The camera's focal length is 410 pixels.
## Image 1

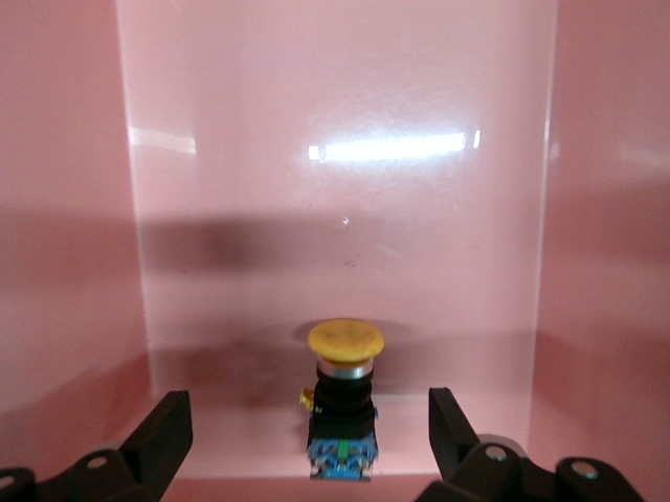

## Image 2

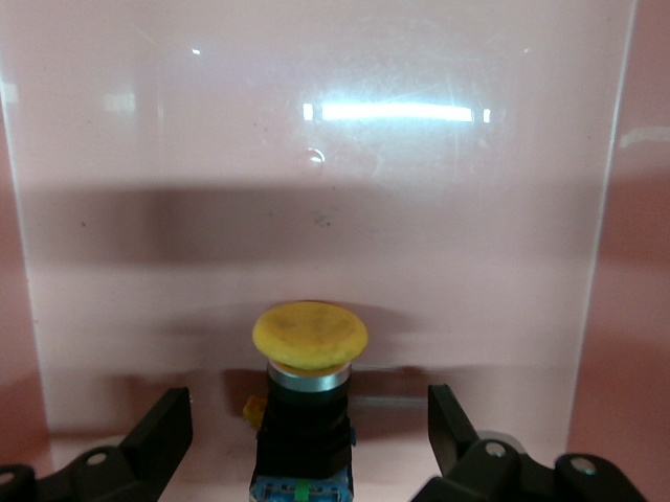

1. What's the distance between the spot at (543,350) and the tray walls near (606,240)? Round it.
Approximately 2 in
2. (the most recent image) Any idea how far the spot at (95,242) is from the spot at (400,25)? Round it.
Approximately 5 in
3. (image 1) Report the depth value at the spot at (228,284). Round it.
Approximately 9 in
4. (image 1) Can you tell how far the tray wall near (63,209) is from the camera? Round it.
Approximately 7 in
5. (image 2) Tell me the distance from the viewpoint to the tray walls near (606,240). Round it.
Approximately 6 in
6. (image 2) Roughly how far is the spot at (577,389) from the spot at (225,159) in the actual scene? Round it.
Approximately 6 in
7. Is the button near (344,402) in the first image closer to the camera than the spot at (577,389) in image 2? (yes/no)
No
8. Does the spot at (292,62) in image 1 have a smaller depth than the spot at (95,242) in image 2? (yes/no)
No
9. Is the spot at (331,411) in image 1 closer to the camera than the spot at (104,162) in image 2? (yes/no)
No
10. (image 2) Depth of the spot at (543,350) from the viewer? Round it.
Approximately 6 in
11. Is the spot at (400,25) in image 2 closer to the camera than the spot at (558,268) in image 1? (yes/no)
Yes
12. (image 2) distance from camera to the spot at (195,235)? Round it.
Approximately 6 in
